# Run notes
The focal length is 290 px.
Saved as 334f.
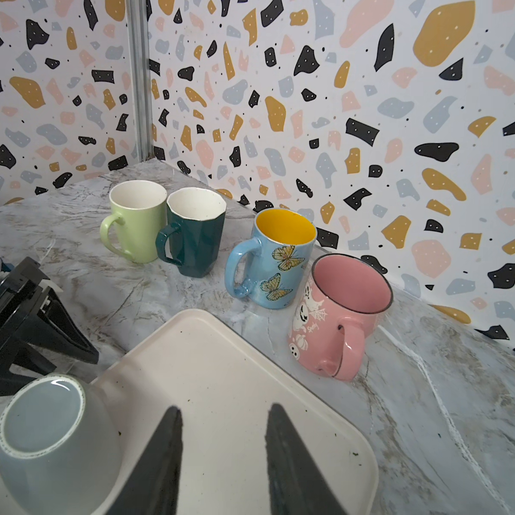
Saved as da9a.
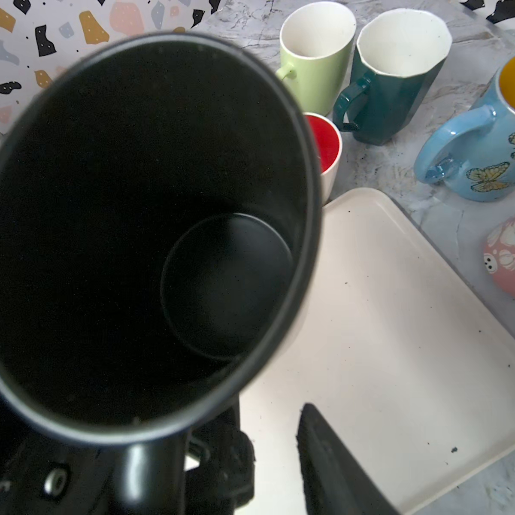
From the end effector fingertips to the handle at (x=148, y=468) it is 3.9 centimetres.
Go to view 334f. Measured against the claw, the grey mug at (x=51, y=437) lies left.
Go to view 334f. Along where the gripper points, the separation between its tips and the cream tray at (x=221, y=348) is 21.6 centimetres.
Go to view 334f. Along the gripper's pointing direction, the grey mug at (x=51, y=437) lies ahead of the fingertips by 5.9 centimetres.
